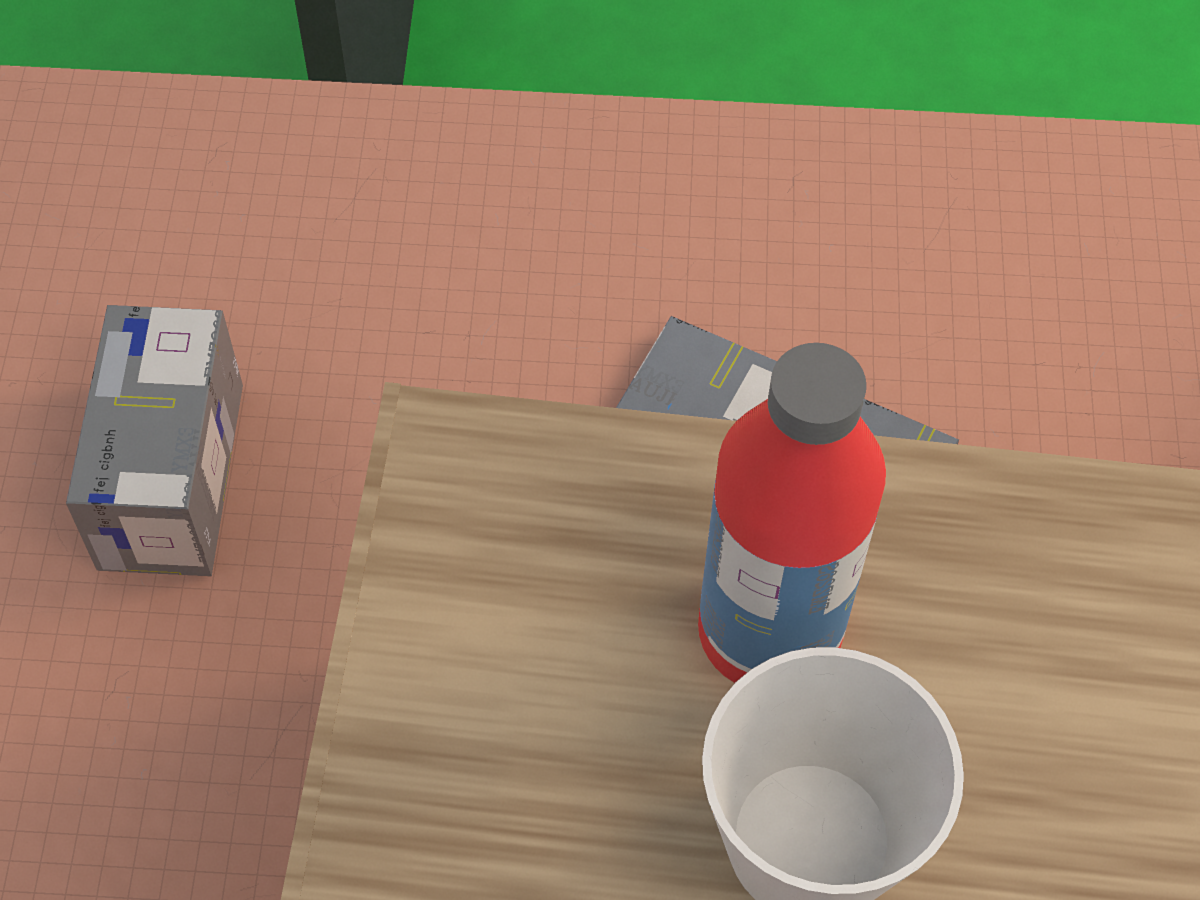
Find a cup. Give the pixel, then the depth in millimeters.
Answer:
(830,776), 755 millimeters

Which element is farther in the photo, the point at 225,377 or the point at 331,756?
the point at 225,377

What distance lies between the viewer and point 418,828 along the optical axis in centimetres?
74.7

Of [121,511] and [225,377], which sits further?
[225,377]

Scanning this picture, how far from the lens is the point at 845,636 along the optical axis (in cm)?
78.8

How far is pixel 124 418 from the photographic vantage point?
1.048 metres

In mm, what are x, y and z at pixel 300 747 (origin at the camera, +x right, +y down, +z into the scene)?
(-154, 153, 1041)

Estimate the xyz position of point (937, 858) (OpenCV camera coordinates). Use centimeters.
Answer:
(12.4, 15.0, 74.4)

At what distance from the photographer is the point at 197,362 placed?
106.5 centimetres

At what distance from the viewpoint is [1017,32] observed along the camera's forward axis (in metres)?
2.402

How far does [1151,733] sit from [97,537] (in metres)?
0.556

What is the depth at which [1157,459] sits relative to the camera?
1.132 m

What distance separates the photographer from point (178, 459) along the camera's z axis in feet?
3.398

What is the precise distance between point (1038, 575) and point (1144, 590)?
42 mm

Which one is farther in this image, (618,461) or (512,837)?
(618,461)

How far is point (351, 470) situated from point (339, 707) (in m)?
0.364

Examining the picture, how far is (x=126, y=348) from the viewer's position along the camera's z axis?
1069 millimetres

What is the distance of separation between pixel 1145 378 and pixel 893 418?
158 millimetres
